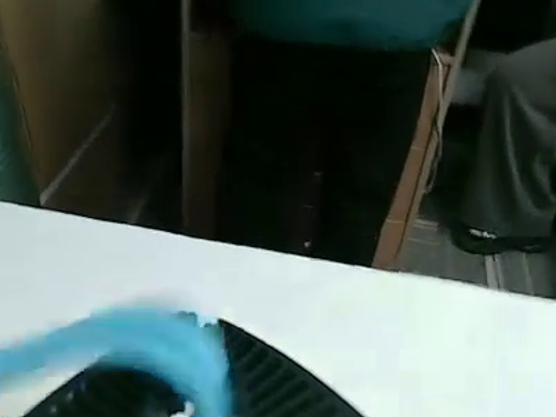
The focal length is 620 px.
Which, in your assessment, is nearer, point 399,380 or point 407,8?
point 399,380

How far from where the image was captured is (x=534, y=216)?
1571mm

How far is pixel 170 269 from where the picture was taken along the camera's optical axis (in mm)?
522

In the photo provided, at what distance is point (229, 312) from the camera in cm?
48.5

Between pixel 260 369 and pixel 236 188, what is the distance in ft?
3.387

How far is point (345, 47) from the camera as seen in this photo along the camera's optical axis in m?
0.935

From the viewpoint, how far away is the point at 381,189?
113.3 centimetres

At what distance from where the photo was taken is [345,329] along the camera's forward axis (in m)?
0.480

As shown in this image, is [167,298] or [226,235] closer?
[167,298]

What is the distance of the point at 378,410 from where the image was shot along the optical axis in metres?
0.420

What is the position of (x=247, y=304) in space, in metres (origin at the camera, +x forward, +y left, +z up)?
(0.494, 0.024, -0.077)

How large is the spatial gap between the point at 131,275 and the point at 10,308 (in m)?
0.098

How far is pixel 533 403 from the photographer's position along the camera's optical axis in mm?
436

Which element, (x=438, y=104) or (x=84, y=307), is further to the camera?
(x=438, y=104)

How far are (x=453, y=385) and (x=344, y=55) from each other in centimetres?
62.7

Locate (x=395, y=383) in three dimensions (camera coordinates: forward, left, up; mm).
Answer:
(442, -83, -124)

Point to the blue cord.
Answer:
(126, 344)

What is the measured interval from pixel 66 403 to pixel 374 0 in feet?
2.794
